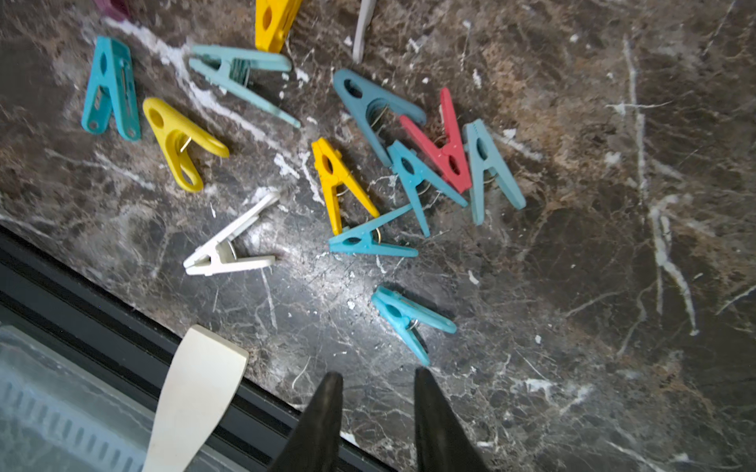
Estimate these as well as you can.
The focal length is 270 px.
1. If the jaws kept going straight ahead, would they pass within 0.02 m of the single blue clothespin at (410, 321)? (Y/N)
N
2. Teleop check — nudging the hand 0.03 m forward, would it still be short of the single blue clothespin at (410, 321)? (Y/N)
Y
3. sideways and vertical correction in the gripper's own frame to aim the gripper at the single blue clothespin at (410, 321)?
right by 0.022 m / down by 0.040 m
